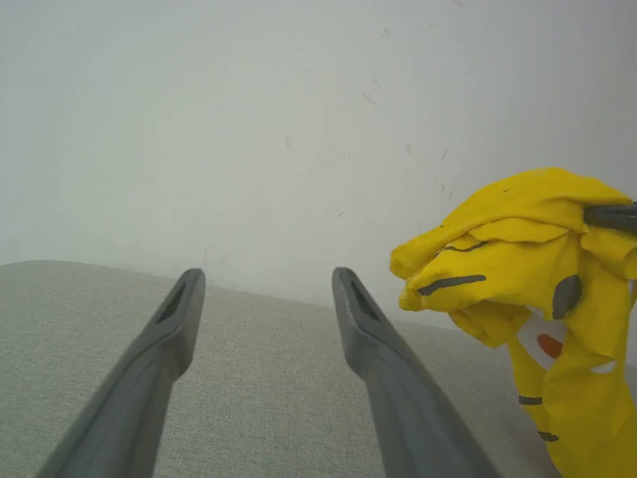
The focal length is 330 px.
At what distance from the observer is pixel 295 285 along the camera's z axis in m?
0.65

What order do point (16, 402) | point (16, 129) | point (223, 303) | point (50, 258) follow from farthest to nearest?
1. point (50, 258)
2. point (16, 129)
3. point (223, 303)
4. point (16, 402)

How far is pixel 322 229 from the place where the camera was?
2.015 feet

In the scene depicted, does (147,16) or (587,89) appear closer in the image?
(147,16)

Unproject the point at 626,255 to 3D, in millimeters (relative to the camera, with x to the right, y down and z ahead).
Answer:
(146, 8, 165)

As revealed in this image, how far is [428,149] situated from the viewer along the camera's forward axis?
1.882 feet

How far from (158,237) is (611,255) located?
626mm

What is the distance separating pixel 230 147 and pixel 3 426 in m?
0.46

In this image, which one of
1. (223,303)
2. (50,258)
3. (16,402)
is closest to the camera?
(16,402)

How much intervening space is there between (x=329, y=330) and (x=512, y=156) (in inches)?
17.19

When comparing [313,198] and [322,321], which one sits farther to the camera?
[313,198]

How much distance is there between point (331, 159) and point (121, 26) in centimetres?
40.6

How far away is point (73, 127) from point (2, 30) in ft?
0.63

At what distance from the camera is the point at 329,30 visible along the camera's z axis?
1.644 ft

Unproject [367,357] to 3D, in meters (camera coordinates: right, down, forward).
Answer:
(0.012, 0.028, 0.080)

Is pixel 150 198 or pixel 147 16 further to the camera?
pixel 150 198

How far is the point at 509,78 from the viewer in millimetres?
543

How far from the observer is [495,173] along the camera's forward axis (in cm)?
59.3

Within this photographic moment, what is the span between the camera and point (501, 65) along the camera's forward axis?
1.756 ft

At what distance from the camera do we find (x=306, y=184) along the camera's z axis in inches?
22.97

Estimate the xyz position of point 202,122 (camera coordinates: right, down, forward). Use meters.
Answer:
(-0.199, -0.199, 0.536)

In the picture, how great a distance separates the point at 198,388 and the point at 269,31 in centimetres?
50.8

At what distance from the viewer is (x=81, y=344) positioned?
299 mm
